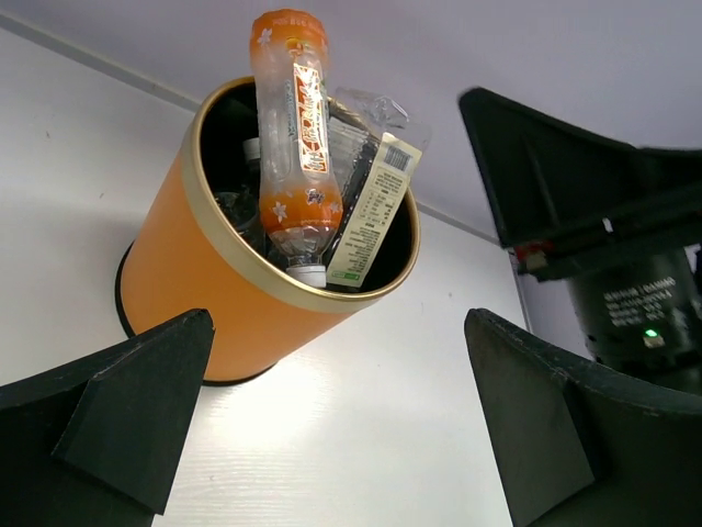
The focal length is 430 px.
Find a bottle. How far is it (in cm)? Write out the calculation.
Pixel: (301, 208)
Opposite edges: (261, 152), (326, 146)
Size in the image = √((326 − 261)² + (152 − 146)²) = 65 px
Physical size ≈ 5.0 cm
Depth = focal length × physical size / size in the image = 430 × 5.0 / 65 = 33.1 cm
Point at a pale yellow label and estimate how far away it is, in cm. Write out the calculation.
Pixel: (396, 159)
Opposite edges: (343, 285), (403, 142)
Size in the image = √((403 − 343)² + (285 − 142)²) = 155 px
Physical size ≈ 13.6 cm
Depth = focal length × physical size / size in the image = 430 × 13.6 / 155 = 37.7 cm
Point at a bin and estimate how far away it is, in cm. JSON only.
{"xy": [189, 260], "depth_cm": 33.2}
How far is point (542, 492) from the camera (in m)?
0.09
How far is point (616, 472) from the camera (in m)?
0.07
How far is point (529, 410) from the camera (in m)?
0.10
